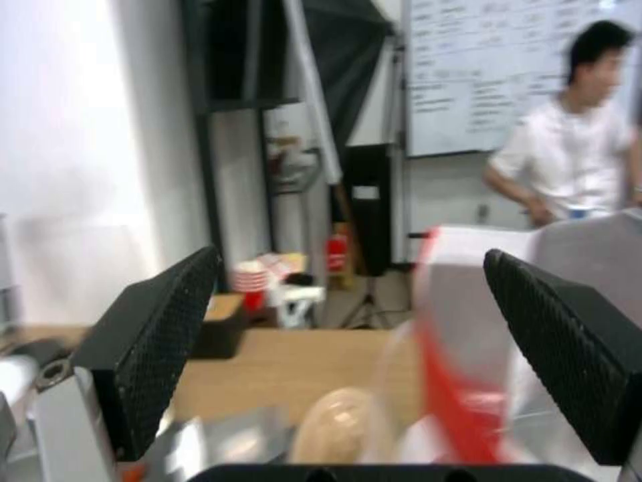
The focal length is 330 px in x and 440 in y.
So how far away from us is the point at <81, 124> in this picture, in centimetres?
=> Estimated at 73.1 centimetres.
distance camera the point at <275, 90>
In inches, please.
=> It's about 44.0 inches away.
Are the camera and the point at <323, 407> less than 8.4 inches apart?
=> no
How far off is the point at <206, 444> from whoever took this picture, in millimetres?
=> Looks like 436 millimetres.
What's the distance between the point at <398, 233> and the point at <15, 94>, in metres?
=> Looks like 2.489 metres.
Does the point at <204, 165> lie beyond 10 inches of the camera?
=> yes
